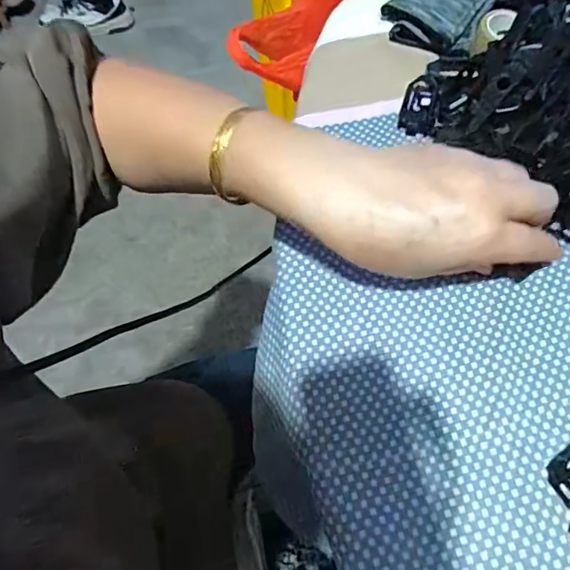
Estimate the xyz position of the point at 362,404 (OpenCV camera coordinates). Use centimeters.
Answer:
(4.1, 6.0, 25.5)

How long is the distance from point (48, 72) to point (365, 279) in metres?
0.215

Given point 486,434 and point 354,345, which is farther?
point 354,345

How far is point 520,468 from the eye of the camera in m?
0.234

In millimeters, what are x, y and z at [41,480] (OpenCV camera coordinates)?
(-114, 92, 252)

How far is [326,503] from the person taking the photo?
0.776ft

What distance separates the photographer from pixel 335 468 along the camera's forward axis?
24.1 centimetres

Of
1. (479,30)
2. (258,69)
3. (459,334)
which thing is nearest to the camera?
(459,334)

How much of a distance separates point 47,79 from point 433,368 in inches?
10.46

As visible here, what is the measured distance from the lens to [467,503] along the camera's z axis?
0.230 m

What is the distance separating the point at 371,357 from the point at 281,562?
641 mm

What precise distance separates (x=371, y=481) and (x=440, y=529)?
0.118ft

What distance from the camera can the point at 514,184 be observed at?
0.760 feet

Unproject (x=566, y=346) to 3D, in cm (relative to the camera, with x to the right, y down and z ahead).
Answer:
(15.0, 3.3, 25.8)

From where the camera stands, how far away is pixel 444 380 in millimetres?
257

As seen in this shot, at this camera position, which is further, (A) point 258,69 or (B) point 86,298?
(B) point 86,298

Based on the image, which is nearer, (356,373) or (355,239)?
(355,239)

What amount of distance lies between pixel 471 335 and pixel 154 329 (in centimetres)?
101.6

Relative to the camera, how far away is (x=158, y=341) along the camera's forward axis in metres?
1.199

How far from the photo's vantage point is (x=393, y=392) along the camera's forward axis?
256 mm

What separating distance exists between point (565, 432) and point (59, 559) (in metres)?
0.247

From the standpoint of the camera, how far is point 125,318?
3.977ft

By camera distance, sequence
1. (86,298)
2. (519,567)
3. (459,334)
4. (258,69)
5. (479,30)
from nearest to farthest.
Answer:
1. (519,567)
2. (459,334)
3. (479,30)
4. (258,69)
5. (86,298)
